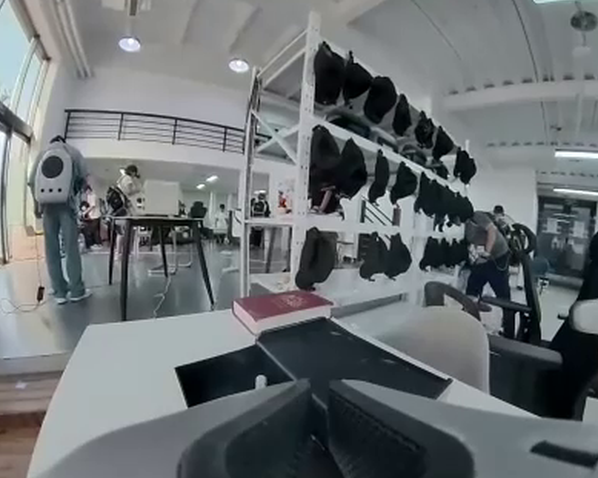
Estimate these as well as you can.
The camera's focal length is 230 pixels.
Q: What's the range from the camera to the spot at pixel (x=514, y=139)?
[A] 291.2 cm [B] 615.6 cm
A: [A] 291.2 cm
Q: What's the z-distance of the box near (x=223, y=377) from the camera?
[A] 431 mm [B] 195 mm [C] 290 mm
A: [C] 290 mm
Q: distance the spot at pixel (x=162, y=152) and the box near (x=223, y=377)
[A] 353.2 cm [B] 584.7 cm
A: [B] 584.7 cm
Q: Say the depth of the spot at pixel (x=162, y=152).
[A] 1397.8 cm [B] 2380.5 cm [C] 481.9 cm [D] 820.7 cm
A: [C] 481.9 cm
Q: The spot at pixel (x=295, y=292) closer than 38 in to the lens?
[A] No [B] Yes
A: [B] Yes
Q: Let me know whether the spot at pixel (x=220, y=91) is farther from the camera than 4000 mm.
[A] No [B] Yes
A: [B] Yes
